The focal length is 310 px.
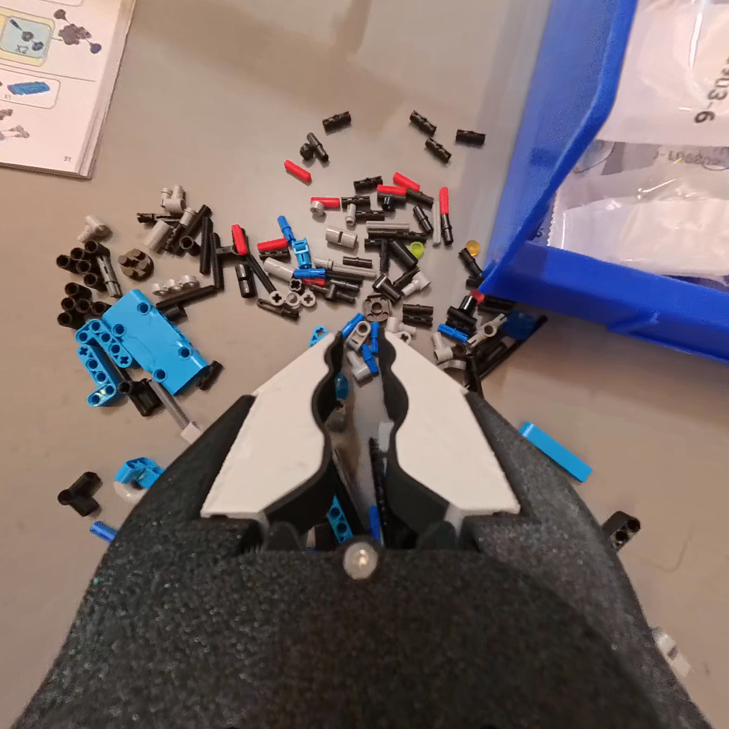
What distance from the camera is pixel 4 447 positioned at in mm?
157

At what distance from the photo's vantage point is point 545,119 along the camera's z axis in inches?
4.50

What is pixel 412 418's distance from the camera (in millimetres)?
86

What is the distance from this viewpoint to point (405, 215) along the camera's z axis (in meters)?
0.171

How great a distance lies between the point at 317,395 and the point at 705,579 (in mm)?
218

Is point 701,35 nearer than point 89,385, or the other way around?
point 701,35

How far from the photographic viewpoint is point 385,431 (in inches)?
6.03

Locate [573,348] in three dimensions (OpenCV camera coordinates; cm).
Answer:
(11.2, -0.9, 16.5)

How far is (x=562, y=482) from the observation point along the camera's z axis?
0.224 feet

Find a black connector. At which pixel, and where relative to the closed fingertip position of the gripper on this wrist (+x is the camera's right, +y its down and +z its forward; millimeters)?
[79, 493], offset (-139, 78, -2)

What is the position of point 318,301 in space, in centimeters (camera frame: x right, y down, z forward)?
(-2.5, -3.4, 16.6)

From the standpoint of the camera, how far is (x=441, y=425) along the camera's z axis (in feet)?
0.272

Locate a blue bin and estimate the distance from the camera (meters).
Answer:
[572, 197], 0.148 meters

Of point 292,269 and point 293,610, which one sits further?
point 292,269

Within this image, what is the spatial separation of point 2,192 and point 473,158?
0.265 metres

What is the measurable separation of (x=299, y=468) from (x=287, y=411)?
21mm

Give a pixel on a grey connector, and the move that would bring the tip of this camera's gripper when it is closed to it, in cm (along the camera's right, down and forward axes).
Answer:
(356,335), offset (-0.3, 0.0, 0.8)

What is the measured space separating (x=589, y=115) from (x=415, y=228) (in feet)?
0.349

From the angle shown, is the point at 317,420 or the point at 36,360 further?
the point at 36,360

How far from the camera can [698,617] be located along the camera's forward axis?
0.152 m

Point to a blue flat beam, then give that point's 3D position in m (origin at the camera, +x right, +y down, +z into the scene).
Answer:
[556,452], at (0.095, 0.044, 0.152)
